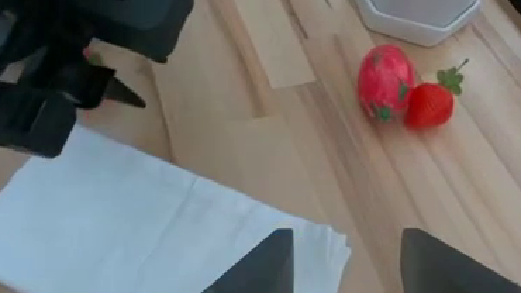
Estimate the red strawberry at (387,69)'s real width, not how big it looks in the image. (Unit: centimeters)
4.2 centimeters
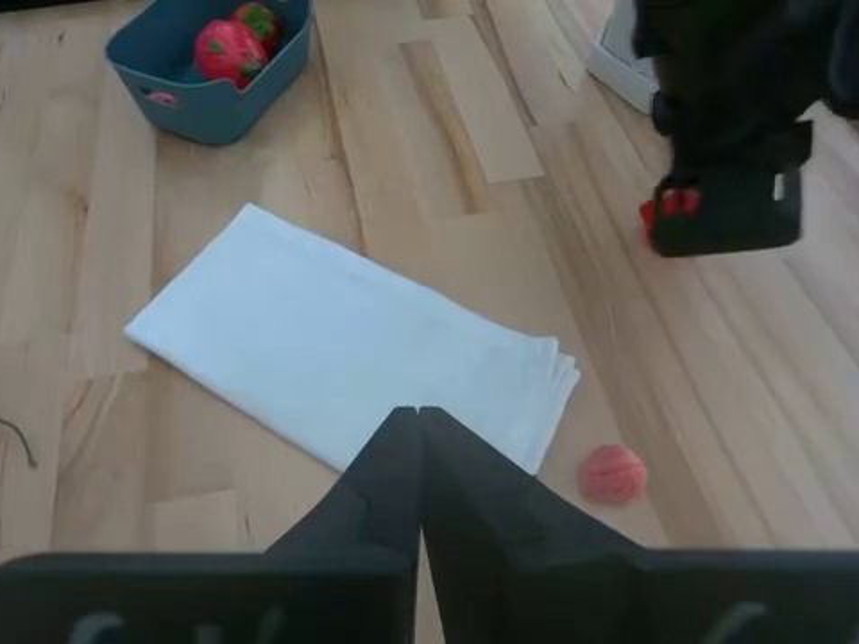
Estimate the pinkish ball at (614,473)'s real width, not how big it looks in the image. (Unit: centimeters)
3.1 centimeters
